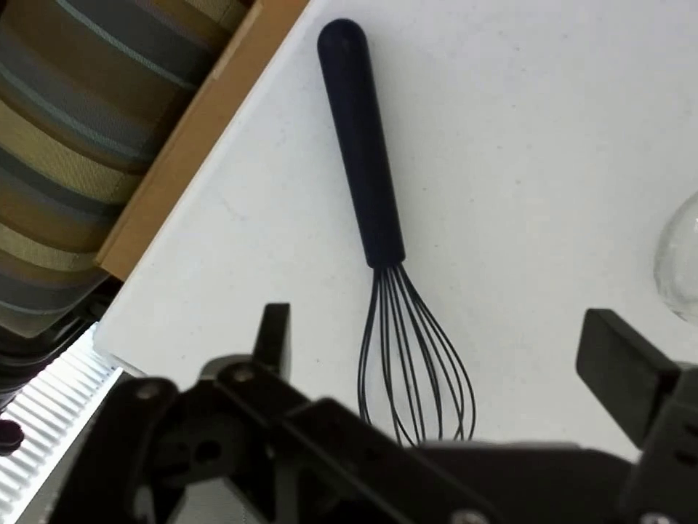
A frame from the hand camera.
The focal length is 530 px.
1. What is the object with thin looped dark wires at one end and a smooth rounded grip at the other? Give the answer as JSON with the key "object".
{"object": "whisk"}
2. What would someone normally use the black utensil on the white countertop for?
It is normally used for beating or mixing ingredients such as eggs, cream or batter.
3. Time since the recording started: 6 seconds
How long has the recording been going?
6 seconds
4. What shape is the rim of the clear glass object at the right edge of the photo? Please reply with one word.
Round
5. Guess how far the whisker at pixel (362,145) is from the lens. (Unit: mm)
265 millimetres
